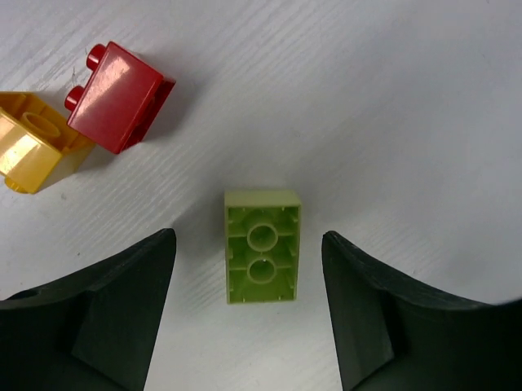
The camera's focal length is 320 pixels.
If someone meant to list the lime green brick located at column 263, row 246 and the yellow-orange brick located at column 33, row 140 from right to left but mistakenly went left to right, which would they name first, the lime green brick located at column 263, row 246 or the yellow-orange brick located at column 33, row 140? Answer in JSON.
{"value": "the yellow-orange brick"}
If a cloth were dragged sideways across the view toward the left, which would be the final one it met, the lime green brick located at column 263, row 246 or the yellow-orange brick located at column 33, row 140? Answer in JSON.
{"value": "the yellow-orange brick"}
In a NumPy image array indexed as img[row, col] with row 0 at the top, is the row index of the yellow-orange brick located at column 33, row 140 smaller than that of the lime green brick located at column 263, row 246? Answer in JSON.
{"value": "yes"}
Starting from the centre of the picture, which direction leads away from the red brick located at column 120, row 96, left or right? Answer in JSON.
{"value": "right"}
